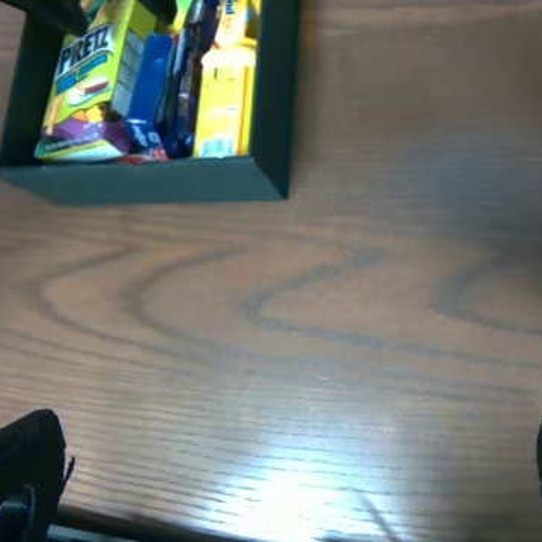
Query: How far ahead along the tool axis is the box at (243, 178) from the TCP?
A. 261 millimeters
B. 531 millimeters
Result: A
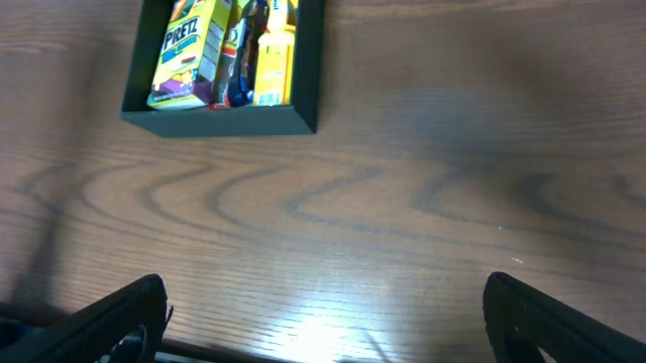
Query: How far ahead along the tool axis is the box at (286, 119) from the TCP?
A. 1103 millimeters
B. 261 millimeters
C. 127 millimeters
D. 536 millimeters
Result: B
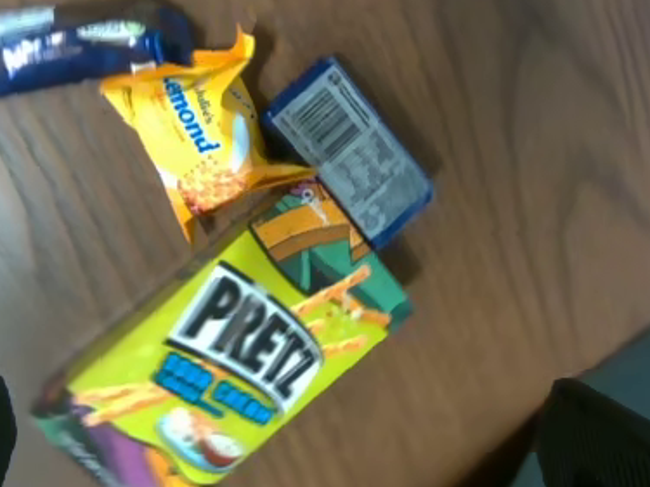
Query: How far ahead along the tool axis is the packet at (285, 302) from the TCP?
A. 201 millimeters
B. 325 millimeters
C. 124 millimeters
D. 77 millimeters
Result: C
